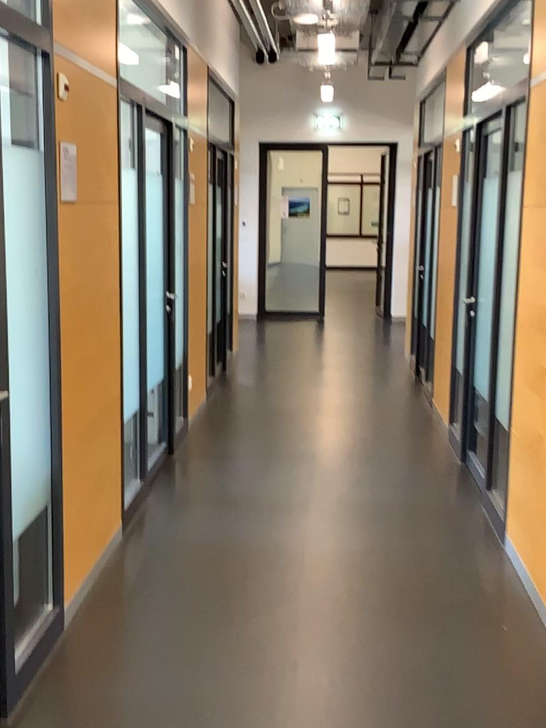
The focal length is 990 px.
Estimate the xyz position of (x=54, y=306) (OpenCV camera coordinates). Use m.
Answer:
(-0.81, -0.21, 3.66)

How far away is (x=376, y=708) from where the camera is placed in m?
3.14

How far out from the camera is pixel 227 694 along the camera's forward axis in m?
3.22

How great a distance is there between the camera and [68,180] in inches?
144

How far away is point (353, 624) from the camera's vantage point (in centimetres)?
377

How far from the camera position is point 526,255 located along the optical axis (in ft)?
13.1

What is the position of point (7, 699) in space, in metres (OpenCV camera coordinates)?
(-0.82, 1.04, 3.09)

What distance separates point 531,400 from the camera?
3995mm

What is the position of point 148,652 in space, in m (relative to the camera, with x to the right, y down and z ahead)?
(-0.44, 1.02, 3.53)

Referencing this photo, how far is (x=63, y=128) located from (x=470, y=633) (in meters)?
2.38

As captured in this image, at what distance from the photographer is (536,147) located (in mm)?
3908

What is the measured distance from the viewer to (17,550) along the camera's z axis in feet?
10.6

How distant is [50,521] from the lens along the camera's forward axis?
3626mm
